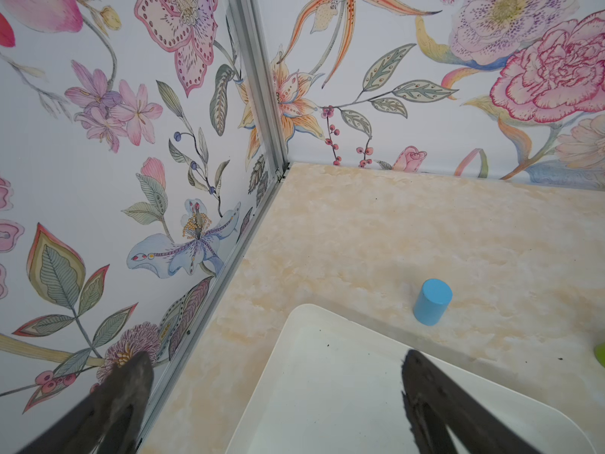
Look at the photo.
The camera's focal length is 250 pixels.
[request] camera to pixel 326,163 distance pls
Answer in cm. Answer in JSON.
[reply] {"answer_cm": 59.0}
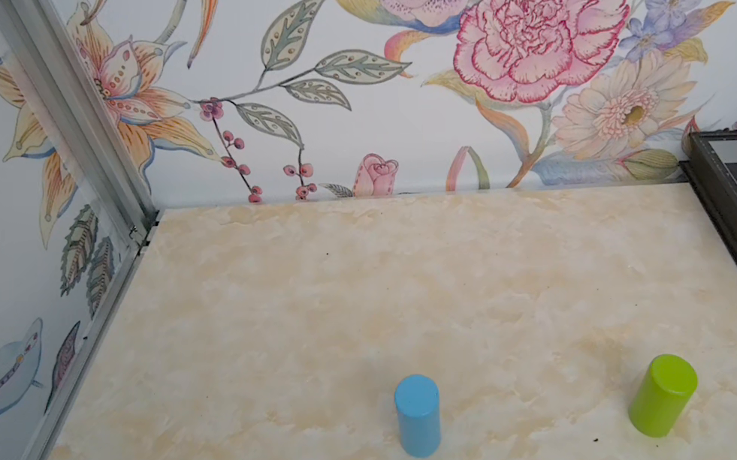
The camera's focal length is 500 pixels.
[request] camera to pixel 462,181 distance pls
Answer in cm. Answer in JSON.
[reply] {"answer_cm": 57.6}
